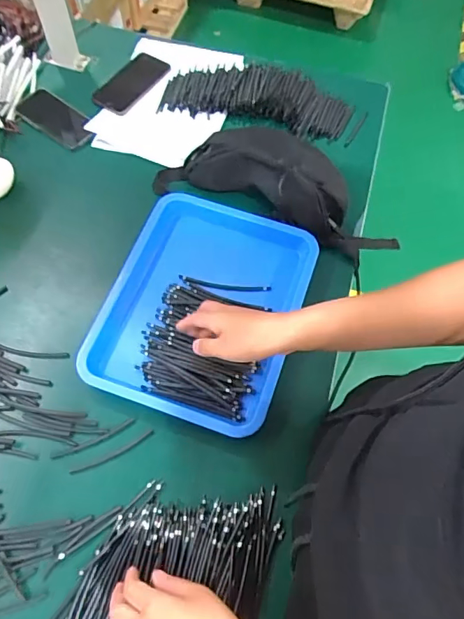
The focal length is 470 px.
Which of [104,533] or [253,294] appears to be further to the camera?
[253,294]

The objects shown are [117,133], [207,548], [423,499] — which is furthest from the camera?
[117,133]

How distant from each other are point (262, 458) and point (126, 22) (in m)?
1.777

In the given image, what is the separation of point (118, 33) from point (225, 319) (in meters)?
0.813

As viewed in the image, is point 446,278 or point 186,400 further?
point 186,400

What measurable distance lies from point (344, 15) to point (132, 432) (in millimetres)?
2135

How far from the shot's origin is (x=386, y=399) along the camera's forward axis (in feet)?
1.309

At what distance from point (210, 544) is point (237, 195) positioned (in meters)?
0.503

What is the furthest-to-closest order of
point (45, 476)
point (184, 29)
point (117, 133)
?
point (184, 29)
point (117, 133)
point (45, 476)

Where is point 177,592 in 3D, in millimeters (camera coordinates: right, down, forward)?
(-50, 260, 433)

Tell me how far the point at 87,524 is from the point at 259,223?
1.583 ft

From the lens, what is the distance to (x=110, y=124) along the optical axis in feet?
2.759

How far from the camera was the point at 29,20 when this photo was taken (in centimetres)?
94.1

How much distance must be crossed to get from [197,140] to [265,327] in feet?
1.609

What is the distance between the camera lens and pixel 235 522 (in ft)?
1.785

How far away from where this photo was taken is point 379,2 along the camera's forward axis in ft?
6.934

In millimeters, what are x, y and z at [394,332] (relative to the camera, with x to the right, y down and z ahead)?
(154, 22, 446)

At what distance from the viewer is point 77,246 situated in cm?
77.5

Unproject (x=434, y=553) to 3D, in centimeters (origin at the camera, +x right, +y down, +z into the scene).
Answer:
(11.4, 13.7, 26.5)

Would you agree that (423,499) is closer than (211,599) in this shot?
Yes

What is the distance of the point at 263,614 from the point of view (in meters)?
0.524

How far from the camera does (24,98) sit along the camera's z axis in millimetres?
854

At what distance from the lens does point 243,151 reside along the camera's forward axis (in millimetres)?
732
